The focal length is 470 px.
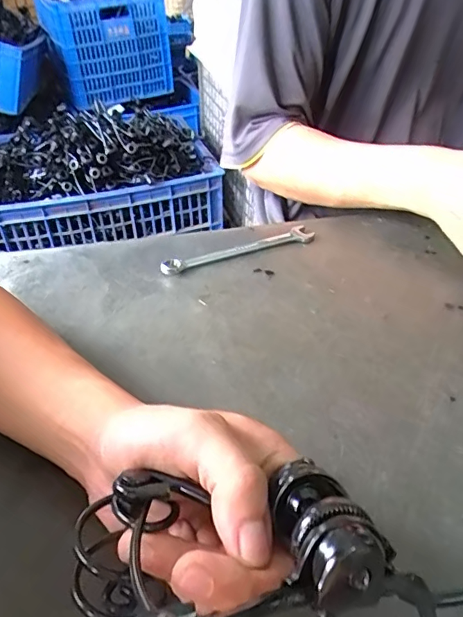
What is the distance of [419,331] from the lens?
1.307 feet

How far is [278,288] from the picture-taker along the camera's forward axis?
0.448 meters

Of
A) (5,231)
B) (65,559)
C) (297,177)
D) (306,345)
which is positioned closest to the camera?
(65,559)

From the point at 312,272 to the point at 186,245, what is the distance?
13.3 centimetres

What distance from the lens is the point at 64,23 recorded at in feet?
5.590

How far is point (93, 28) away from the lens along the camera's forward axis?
69.45 inches

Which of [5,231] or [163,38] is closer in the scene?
[5,231]

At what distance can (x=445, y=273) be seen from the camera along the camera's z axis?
0.462 m

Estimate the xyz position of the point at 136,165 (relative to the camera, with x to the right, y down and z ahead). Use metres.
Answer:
(-0.273, -0.412, 1.368)

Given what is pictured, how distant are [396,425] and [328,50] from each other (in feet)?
1.456

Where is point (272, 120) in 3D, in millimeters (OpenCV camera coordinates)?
(48, -216, 548)

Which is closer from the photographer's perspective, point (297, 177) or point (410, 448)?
point (410, 448)

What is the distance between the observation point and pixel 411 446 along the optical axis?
0.309m

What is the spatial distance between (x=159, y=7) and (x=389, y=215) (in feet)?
5.877

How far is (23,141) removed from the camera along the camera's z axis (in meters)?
1.399

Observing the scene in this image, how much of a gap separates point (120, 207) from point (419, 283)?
1.049 meters

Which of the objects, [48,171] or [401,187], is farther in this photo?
[48,171]

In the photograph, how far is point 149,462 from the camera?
210 mm

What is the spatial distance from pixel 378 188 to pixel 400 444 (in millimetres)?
278

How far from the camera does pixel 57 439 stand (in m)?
0.264

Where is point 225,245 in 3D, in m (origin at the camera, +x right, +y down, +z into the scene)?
(-0.006, -0.066, 0.497)

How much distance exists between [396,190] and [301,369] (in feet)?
0.731

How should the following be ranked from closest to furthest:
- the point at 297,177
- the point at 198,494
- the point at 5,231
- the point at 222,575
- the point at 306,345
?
the point at 222,575 < the point at 198,494 < the point at 306,345 < the point at 297,177 < the point at 5,231
